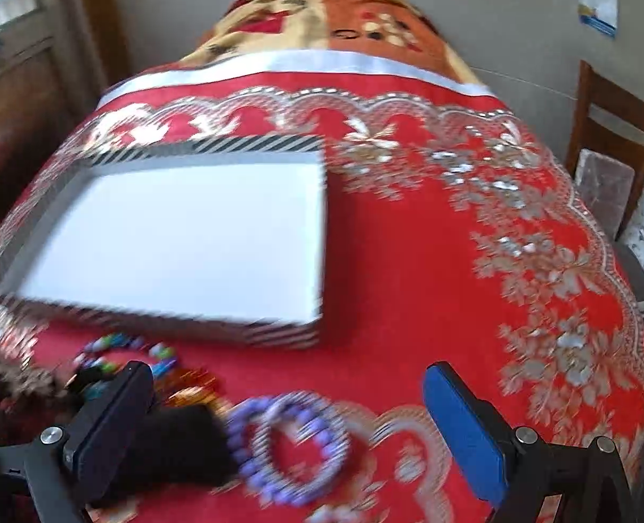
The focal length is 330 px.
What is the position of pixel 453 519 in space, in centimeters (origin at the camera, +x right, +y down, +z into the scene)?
(8.6, 15.3, 14.2)

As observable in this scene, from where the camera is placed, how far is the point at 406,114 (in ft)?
1.387

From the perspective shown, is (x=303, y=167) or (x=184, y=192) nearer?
(x=184, y=192)

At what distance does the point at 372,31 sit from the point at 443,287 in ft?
1.666

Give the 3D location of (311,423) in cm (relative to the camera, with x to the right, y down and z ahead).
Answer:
(-0.4, 9.7, 18.0)

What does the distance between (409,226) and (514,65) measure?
769 mm

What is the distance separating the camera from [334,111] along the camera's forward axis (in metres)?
0.423

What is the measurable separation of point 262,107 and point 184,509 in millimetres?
458

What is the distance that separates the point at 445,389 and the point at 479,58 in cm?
89.7

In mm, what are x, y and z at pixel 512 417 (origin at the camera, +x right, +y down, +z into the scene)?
(137, 106, 183)

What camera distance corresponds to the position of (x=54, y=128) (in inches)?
20.22

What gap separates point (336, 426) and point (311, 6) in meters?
0.754

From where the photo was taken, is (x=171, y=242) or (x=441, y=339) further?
(x=171, y=242)

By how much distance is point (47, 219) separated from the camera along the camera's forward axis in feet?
0.950

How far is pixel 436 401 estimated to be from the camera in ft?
0.339

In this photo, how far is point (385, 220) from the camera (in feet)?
1.001

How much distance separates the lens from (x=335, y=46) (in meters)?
0.459

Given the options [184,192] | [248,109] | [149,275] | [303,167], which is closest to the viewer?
[149,275]

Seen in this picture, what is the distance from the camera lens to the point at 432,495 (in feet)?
0.505

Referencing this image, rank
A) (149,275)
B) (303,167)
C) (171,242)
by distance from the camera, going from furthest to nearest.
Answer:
(303,167)
(171,242)
(149,275)

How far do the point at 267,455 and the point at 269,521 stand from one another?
42 millimetres

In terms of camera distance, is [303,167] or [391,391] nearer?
[391,391]

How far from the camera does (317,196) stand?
0.319 m
